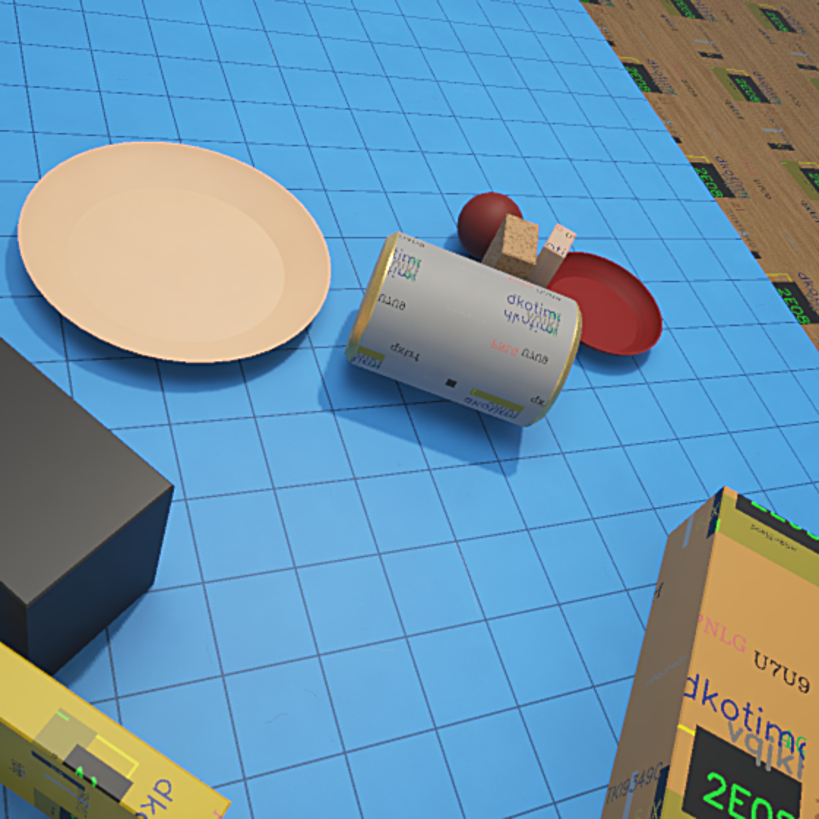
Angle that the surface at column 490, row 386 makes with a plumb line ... 8 deg
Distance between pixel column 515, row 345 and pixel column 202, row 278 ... 17.6 centimeters
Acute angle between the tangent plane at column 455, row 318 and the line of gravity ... 52 deg
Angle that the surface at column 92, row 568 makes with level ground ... 90 deg
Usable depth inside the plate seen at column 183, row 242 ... 1.4 centimeters
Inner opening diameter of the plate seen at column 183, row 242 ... 16.1 centimeters
